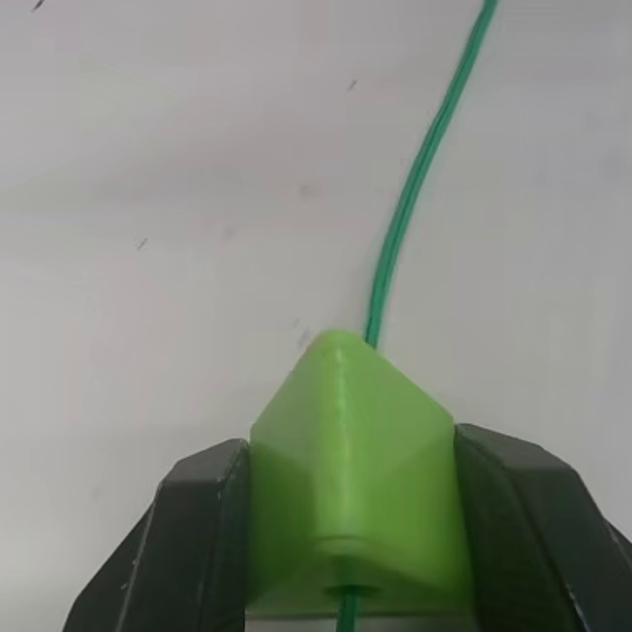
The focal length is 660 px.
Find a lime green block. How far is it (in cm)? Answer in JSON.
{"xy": [356, 508], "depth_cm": 7.3}
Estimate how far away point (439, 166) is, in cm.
13.6
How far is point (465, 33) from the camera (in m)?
0.150
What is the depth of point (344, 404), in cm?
8.1
